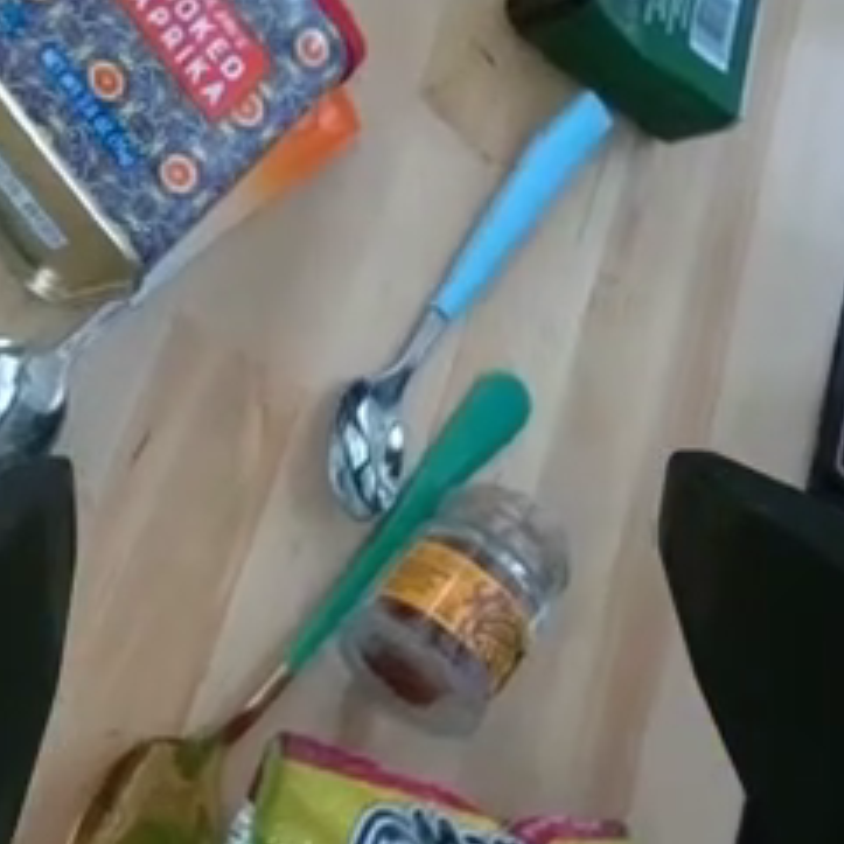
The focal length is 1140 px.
In a horizontally flipped print of this photo, which half, right or left, should you tell a friend to check for the smoked paprika tin seen at [110, 75]? -> Right
Would the test x < width / 2 evaluate to true for the smoked paprika tin seen at [110, 75]? -> Yes
